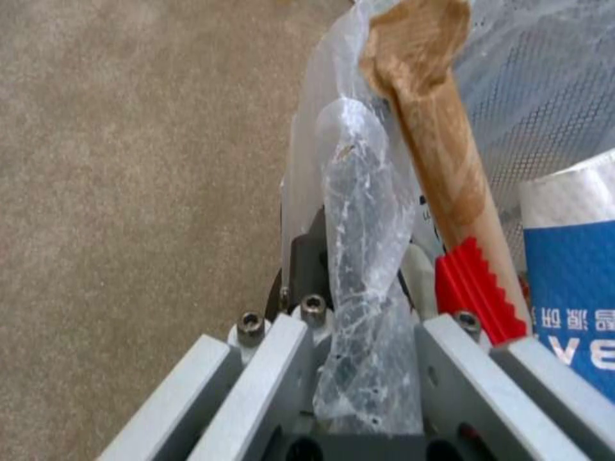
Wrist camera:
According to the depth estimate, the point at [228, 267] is 39.2 cm from the camera.
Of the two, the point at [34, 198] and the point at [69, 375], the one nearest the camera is the point at [69, 375].
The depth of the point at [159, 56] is 55.6 cm.
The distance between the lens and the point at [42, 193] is 40.3 cm.
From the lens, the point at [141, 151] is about 45.5 cm away.
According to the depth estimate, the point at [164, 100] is 50.9 cm from the camera.
